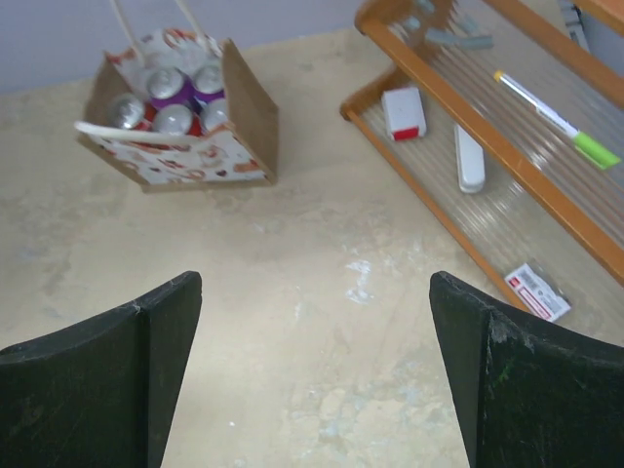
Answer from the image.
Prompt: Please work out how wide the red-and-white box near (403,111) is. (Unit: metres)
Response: 0.056 metres

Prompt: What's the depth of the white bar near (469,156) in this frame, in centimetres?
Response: 48.5 centimetres

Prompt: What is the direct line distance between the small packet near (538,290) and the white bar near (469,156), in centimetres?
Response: 18.2 centimetres

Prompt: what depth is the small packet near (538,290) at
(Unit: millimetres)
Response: 441 millimetres

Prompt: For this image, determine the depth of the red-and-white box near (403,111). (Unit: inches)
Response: 21.6 inches

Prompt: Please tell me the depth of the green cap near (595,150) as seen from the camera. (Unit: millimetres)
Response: 340 millimetres

